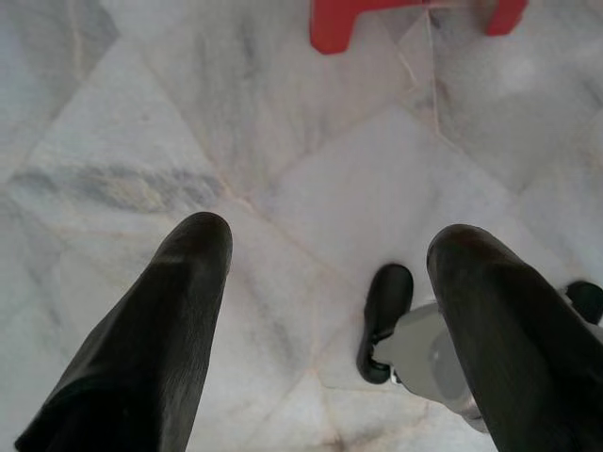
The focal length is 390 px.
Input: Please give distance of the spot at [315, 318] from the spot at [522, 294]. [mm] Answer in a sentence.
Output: The spot at [315, 318] and the spot at [522, 294] sit about 596 millimeters from each other.
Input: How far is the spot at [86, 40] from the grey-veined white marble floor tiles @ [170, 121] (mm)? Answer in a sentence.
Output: The actual distance between the spot at [86, 40] and the grey-veined white marble floor tiles @ [170, 121] is close to 214 millimeters.
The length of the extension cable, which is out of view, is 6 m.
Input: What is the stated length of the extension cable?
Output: It is 6 m.
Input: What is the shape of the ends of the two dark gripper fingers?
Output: The ends of the two dark gripper fingers are rounded.
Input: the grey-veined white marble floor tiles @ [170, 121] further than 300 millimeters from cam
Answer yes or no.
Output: Yes.
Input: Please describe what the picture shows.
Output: The picture shows two dark gripper fingers over a pale, veined stone floor, with a grey object with black parts at the lower right and part of a red object at the top.
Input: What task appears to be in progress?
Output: The gripper appears to be open and positioned above the floor, possibly to pick up the object at the lower right, although the exact task is unclear.
